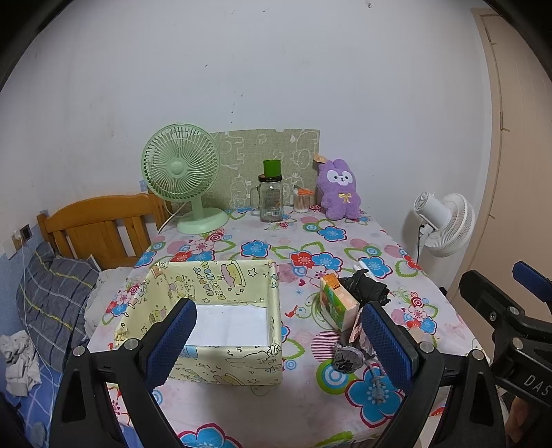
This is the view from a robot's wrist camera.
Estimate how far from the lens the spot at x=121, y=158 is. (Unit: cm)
Approx. 62.1 centimetres.
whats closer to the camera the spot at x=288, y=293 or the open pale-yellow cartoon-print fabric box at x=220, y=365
The open pale-yellow cartoon-print fabric box at x=220, y=365.
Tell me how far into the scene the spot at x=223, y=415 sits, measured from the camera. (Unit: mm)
Approx. 190 millimetres.
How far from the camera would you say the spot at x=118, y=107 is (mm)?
Approx. 516 millimetres.
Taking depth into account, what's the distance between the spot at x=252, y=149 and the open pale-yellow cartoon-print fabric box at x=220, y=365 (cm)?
Approx. 66.8 centimetres.
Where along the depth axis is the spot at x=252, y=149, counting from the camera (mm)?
Approx. 685 millimetres.
